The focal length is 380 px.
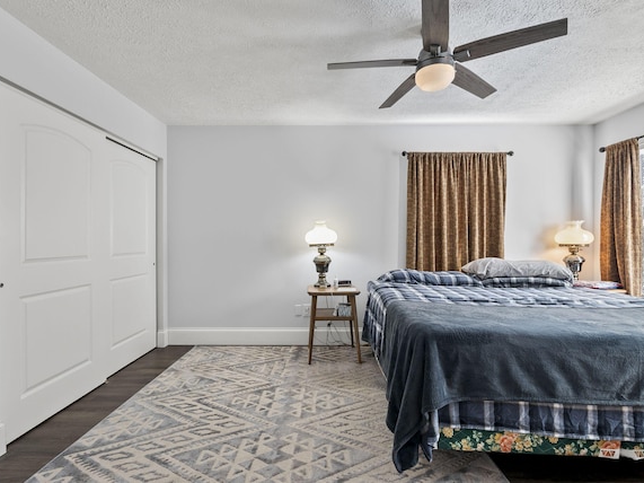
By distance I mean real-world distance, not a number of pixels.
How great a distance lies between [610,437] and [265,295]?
10.2ft

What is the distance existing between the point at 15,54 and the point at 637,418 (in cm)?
366

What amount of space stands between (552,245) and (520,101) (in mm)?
1624

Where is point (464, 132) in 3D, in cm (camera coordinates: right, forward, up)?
(153, 409, 117)

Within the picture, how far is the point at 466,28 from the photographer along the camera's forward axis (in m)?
2.22

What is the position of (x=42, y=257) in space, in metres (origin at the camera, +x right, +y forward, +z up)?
(-1.75, 2.41, -0.10)

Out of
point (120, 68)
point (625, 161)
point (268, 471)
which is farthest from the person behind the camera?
point (625, 161)

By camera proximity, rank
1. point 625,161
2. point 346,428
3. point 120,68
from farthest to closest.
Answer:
point 625,161, point 120,68, point 346,428

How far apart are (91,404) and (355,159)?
3.17 meters

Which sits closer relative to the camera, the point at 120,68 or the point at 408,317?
the point at 408,317

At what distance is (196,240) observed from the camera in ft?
13.7

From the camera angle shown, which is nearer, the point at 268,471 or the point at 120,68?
the point at 268,471

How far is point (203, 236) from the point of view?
416 centimetres

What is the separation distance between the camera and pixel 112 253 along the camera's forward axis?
3204mm

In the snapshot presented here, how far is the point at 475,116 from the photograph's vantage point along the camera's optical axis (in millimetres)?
3798

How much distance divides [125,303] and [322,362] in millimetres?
1852

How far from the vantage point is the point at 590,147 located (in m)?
4.05

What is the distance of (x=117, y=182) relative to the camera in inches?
130

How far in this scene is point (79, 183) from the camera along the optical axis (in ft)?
9.06

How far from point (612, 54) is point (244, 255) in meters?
3.52

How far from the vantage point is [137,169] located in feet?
11.9

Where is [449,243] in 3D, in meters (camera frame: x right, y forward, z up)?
(1.35, 4.01, -0.02)

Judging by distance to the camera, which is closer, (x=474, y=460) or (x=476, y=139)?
(x=474, y=460)
